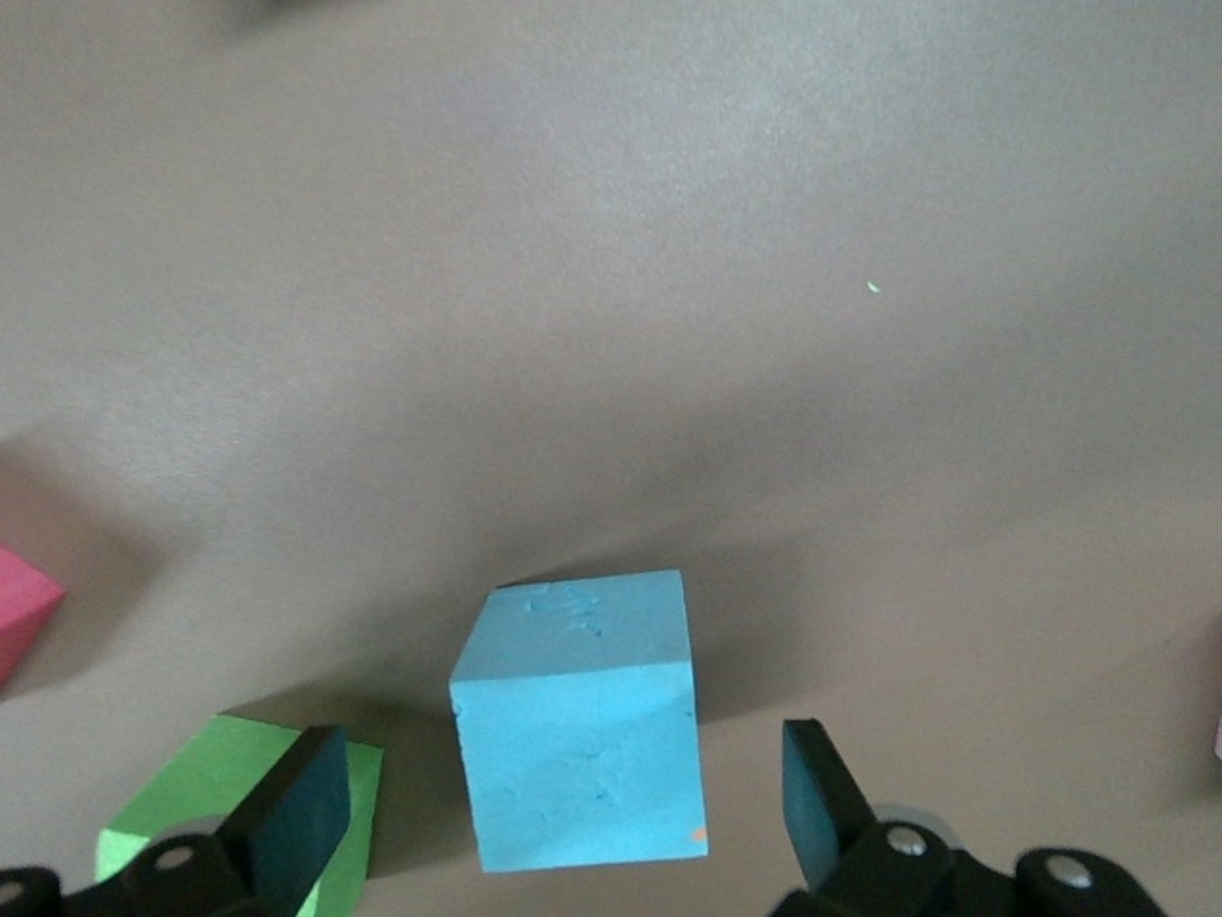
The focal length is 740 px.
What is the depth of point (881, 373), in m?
0.220
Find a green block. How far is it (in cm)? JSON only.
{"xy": [231, 753], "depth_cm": 23.8}
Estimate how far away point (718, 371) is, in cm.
22.2
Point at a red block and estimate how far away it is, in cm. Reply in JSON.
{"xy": [31, 593], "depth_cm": 23.6}
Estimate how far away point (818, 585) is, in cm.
23.8
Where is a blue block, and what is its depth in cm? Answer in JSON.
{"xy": [569, 686], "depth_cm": 18.4}
